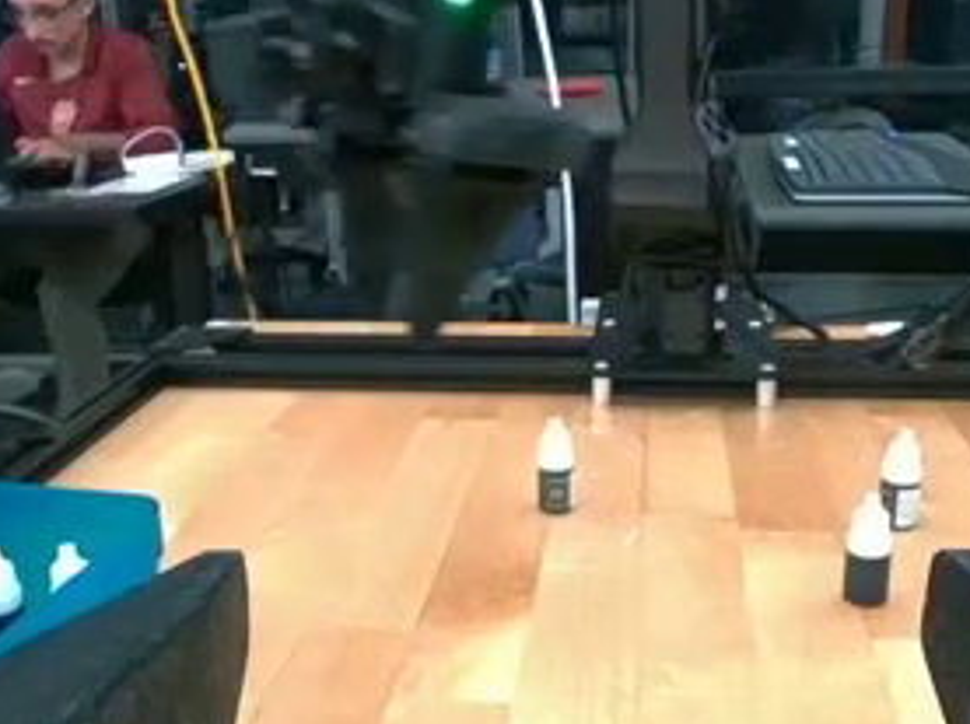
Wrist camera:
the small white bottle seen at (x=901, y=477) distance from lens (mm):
552
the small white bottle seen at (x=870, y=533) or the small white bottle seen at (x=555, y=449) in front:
small white bottle seen at (x=870, y=533)
